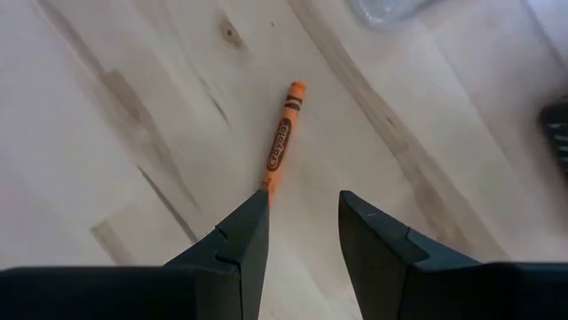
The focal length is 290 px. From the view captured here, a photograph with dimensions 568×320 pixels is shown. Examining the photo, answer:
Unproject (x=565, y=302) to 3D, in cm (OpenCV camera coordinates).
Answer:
(3.6, 1.8, 3.6)

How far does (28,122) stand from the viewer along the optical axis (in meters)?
0.16

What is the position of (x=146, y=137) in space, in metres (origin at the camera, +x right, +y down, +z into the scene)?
(-0.074, -0.012, 0.159)

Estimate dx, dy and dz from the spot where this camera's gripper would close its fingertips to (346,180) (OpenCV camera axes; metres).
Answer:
(0.027, -0.006, 0.055)

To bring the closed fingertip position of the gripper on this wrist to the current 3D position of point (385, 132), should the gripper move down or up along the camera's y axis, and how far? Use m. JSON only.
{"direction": "up", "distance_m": 0.033}

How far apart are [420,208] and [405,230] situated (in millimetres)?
104

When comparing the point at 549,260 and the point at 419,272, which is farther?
the point at 549,260

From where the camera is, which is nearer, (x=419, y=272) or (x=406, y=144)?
(x=419, y=272)

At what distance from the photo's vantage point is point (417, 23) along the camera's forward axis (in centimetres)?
15.9

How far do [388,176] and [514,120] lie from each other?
0.08 m

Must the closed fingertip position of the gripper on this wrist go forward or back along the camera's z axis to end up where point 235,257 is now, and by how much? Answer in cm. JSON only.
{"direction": "back", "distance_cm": 4.9}

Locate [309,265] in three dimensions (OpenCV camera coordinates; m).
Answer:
(0.017, 0.062, 0.166)

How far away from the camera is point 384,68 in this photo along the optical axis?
160mm

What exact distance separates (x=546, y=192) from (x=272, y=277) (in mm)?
167

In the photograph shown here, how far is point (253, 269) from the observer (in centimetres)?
7.1

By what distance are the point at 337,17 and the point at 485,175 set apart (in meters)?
0.12

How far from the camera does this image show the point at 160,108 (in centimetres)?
15.9

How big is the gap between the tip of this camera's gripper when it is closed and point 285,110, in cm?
6.4

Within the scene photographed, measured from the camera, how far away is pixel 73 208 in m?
0.16

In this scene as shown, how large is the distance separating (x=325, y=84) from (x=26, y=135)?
16.8 cm

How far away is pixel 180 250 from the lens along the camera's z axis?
0.538ft

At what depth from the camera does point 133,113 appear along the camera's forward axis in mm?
158

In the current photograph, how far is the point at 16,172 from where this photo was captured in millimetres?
159

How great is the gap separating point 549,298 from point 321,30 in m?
0.15
